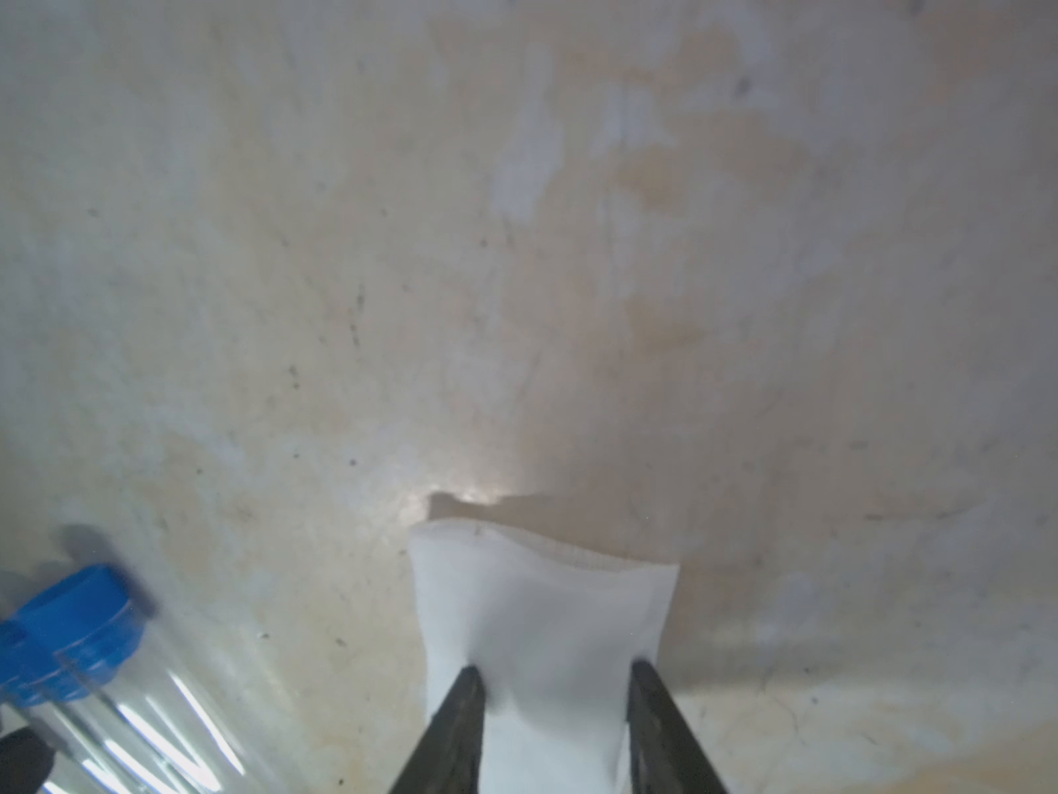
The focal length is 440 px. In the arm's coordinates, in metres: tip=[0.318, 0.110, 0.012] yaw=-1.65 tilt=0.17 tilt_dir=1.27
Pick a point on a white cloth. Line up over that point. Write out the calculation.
White cloth: at (550, 613)
Spot straight below the gripper: (561, 675)
Error right in the picture ≈ -0.002 m
Error up in the picture ≈ 0.018 m
Picture right, in the arm's axes = (cos(yaw), sin(yaw)) = (cos(-1.65), sin(-1.65)) = (-0.079, -0.997)
Picture up, in the arm's axes = (-sin(yaw), cos(yaw)) = (0.997, -0.079)
Move = error right · picture right + error up · picture up = -0.002 · (-0.079, -0.997) + 0.018 · (0.997, -0.079) = (0.018, 0.001) m
Target = tip + move = (0.318, 0.110) + (0.018, 0.001) = (0.336, 0.111) m
Distance to move = √(0.018² + 0.001²) = 0.018 m
Lined up before moving (within 0.02 m)? 0.018 < 0.02, so yes
